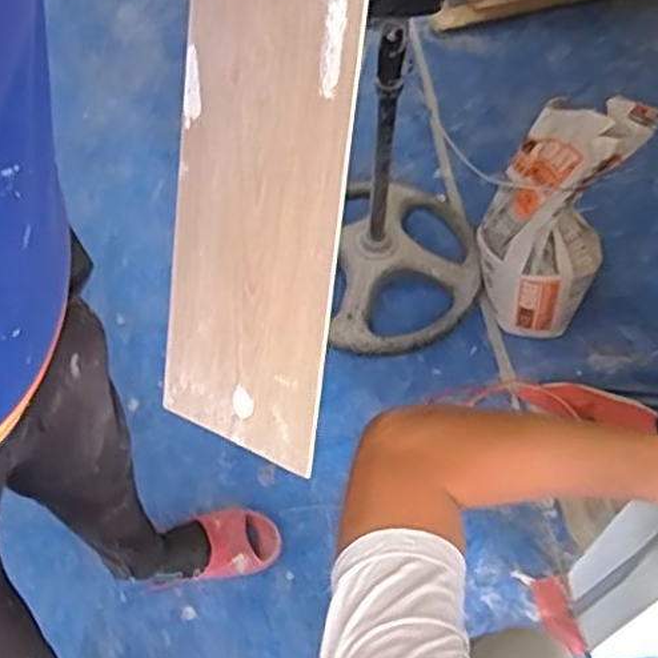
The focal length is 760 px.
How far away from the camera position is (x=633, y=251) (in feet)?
5.849

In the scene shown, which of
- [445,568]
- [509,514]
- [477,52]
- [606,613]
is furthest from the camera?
[477,52]

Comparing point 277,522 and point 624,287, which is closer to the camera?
point 277,522

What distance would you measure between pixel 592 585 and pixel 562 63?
153.4 cm

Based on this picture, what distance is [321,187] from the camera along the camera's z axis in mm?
571

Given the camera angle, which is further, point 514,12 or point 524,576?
point 514,12

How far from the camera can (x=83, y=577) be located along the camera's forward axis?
52.55 inches

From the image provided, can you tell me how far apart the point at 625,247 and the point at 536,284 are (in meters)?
0.400

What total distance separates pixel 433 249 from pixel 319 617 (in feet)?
2.783

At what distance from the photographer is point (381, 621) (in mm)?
546

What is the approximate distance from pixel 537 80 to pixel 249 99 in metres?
1.766

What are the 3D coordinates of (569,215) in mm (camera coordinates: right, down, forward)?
(472, -225, 1503)

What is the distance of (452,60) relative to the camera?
218.6 centimetres

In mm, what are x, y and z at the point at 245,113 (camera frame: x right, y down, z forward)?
(-68, -175, 604)

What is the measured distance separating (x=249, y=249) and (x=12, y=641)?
0.427 meters

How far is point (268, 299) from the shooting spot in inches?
24.70

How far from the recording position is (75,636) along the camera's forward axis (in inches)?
50.25

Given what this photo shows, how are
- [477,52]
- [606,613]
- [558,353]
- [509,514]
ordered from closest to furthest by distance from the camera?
[606,613]
[509,514]
[558,353]
[477,52]

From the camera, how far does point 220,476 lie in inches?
56.84

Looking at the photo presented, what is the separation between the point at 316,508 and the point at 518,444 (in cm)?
84.5

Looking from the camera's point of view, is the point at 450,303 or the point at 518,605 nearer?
the point at 518,605

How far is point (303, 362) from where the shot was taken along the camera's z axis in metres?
0.613

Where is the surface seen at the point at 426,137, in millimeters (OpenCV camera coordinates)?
(258, -504, 1986)
